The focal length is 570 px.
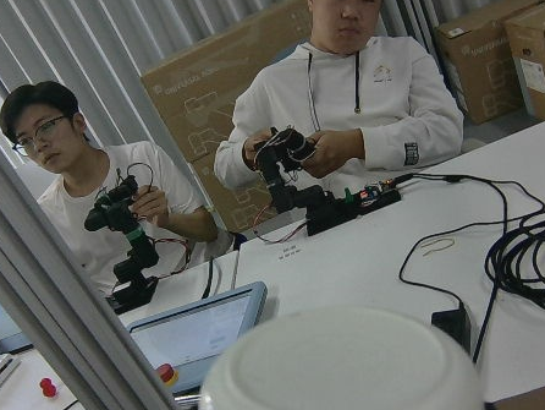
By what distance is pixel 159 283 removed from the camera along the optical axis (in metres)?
1.244

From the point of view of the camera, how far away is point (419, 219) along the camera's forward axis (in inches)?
39.51

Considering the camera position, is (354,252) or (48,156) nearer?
(354,252)

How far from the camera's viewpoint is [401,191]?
112.3cm

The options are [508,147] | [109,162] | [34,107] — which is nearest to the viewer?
[508,147]

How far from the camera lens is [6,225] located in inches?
16.64

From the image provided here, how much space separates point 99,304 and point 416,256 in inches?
22.91

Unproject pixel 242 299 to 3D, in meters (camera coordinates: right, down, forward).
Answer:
(-0.051, 0.161, 0.971)

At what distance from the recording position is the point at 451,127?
4.556ft

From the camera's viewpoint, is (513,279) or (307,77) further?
(307,77)

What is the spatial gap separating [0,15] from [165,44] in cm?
90.3

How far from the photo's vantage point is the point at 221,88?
285.4cm

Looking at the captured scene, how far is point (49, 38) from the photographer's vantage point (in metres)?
3.234

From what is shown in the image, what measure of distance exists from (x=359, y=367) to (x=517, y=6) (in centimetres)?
311.4

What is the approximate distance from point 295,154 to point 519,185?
1.511ft

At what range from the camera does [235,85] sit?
2853 millimetres

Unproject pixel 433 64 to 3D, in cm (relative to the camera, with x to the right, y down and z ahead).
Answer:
(41.9, -36.6, 147.7)

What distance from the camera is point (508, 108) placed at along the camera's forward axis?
2929 mm

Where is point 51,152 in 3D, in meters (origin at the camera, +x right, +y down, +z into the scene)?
(-0.527, -0.125, 1.390)

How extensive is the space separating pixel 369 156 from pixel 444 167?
230 mm

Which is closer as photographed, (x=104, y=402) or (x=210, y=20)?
(x=104, y=402)

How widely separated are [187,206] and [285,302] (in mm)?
671

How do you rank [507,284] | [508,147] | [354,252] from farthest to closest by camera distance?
[508,147] → [354,252] → [507,284]
